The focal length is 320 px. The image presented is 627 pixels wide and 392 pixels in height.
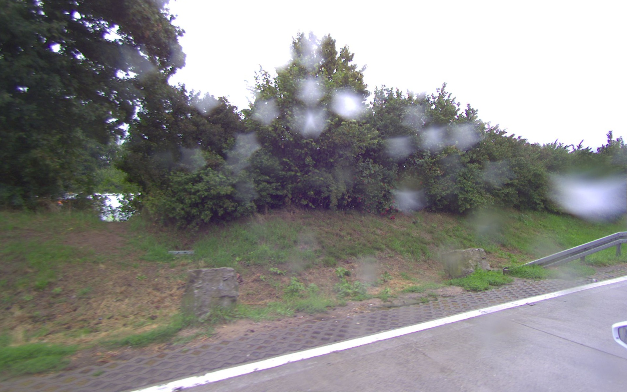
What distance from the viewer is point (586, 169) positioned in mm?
15682

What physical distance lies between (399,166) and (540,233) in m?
6.08

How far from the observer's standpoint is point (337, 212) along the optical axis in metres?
9.67

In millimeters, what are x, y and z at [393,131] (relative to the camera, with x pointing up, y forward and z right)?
(2246, 11192, 2718)

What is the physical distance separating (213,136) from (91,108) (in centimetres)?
283

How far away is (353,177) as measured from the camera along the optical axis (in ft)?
32.0

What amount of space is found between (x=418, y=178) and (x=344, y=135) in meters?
3.97

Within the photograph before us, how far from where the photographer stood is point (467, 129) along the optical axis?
12271mm

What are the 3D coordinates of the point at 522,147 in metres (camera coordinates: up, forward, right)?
(2.21, 14.59, 9.37)

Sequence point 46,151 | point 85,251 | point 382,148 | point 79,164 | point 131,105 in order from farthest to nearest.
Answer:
point 382,148, point 131,105, point 79,164, point 46,151, point 85,251

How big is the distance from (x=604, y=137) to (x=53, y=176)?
2634 cm

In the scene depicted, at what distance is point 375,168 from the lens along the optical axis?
1024 cm

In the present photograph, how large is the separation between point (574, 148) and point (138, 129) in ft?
65.2

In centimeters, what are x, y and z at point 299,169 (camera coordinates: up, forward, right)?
(85, 976, -49)

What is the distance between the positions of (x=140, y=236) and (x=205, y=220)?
60.7 inches

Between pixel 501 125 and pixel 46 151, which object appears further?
pixel 501 125

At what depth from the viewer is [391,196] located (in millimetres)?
10738

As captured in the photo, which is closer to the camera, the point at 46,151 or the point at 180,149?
the point at 46,151

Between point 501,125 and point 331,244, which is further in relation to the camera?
point 501,125

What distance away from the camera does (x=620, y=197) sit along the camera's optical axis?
60.5 feet

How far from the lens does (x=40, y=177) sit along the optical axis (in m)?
6.72

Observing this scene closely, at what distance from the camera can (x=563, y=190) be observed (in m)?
14.7

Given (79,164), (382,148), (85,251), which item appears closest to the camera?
(85,251)
